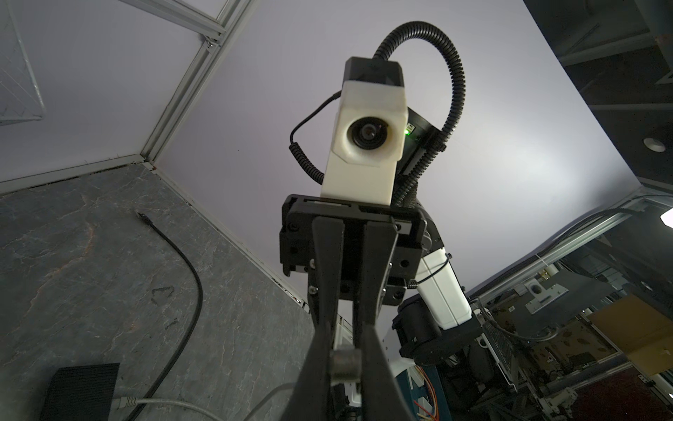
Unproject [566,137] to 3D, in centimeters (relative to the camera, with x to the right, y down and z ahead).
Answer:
(58.8, -16.9, 61.7)

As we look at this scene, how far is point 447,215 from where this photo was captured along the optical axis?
2.338 feet

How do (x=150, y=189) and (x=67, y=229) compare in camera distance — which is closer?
(x=67, y=229)

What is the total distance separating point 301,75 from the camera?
24.28 inches

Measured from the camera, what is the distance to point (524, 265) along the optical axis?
723mm

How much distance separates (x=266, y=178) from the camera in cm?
71.6

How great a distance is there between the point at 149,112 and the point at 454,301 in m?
0.801

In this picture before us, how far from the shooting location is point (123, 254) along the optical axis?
1.592ft

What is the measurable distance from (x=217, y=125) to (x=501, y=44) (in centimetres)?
75.6

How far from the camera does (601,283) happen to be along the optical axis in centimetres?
61.9

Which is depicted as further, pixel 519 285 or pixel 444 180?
pixel 519 285

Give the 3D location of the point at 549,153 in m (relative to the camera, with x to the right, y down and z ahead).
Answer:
(0.559, -0.134, 0.634)

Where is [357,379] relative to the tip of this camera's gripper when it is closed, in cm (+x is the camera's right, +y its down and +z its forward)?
(0.6, 0.3, -1.5)

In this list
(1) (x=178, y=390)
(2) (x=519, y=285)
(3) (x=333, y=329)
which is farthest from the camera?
(2) (x=519, y=285)

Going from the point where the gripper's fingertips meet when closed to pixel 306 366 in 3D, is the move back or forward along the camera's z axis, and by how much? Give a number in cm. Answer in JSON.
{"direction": "back", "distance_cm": 2.0}

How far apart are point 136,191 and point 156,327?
12.97 inches

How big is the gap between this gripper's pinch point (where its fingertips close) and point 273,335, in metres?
0.621

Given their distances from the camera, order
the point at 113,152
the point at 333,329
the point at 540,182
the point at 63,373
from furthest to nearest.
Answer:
the point at 540,182 → the point at 113,152 → the point at 63,373 → the point at 333,329

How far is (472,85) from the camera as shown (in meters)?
0.596

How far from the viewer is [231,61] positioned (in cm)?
61.7

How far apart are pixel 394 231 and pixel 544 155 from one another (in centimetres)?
73.0

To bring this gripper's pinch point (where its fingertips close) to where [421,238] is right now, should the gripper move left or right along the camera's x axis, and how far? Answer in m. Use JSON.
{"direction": "right", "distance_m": 0.058}

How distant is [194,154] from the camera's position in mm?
708

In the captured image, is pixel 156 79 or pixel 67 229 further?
pixel 156 79

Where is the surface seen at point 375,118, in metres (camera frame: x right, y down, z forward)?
(0.016, -0.039, 0.111)

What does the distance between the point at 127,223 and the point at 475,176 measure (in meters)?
0.877

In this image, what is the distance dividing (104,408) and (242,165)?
536 millimetres
